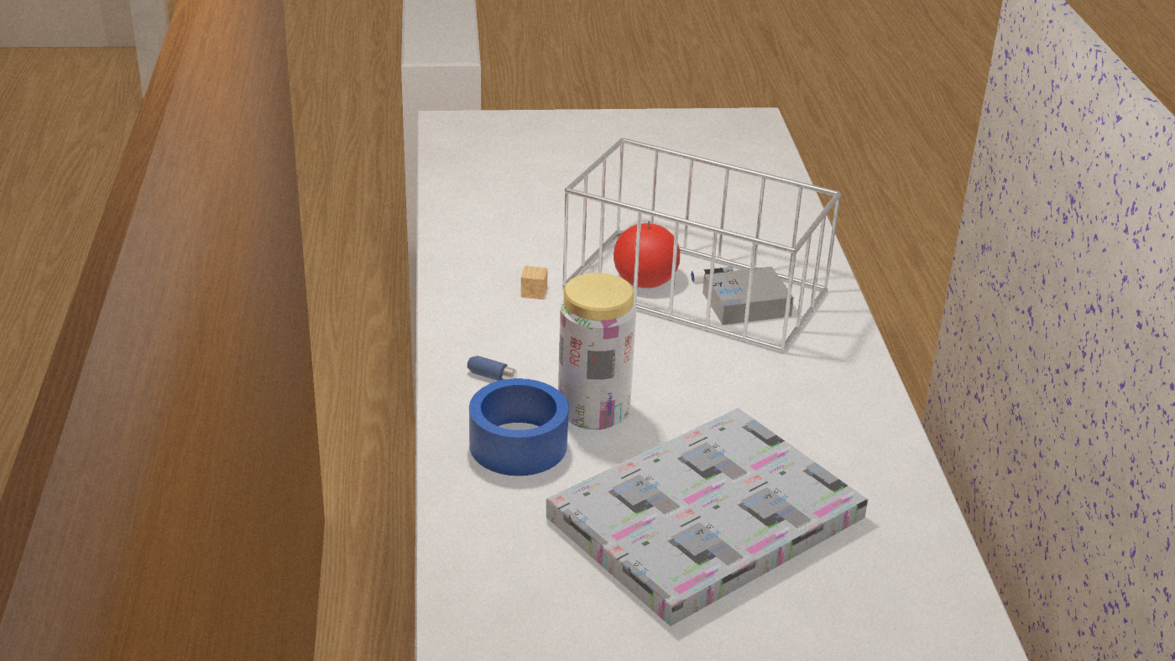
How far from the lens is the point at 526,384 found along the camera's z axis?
1.553 meters

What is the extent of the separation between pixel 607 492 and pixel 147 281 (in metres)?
0.527

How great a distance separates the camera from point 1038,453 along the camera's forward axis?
6.883 feet

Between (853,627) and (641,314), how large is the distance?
0.530 meters

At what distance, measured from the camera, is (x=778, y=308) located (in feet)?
5.753

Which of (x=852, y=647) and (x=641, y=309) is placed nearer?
(x=852, y=647)

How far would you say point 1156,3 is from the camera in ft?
15.725

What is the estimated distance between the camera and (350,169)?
368.4 cm

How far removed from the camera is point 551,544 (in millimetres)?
1423

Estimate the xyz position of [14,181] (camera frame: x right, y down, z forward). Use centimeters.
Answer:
(-134.4, -34.9, 357.9)

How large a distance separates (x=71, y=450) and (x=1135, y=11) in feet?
14.707

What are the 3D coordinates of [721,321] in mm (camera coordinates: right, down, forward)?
(153, -10, 1747)

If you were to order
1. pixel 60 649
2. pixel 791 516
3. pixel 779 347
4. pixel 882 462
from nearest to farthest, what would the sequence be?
pixel 60 649 < pixel 791 516 < pixel 882 462 < pixel 779 347

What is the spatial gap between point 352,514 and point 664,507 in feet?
4.237

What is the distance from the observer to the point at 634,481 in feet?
4.808

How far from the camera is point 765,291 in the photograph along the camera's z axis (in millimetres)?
1759
